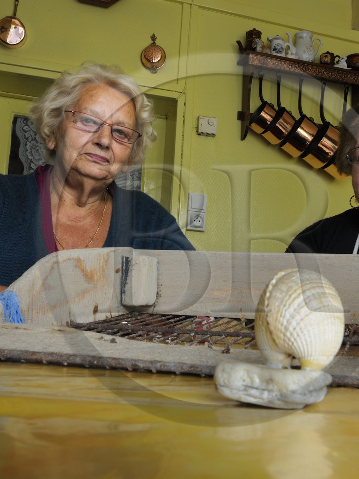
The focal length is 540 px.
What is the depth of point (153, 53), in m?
2.224
